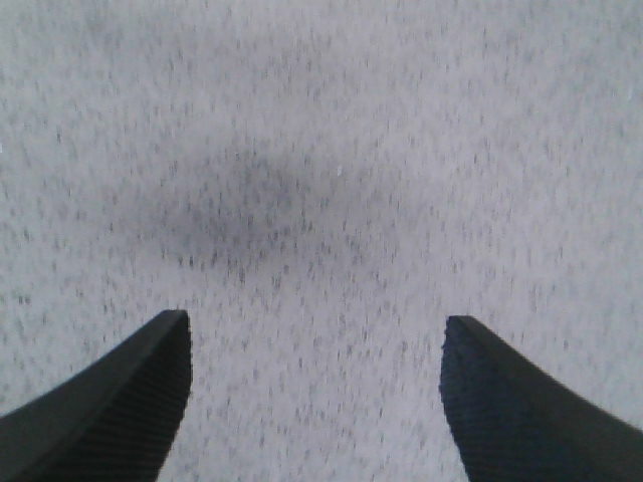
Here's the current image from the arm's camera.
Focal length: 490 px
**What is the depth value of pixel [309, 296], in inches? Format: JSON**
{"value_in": 10.7}

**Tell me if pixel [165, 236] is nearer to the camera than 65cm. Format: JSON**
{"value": true}

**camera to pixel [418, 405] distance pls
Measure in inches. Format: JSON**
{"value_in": 10.4}

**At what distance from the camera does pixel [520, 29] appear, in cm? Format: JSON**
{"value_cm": 33.4}

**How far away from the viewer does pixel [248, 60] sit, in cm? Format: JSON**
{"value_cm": 30.4}

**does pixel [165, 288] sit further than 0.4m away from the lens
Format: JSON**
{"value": false}

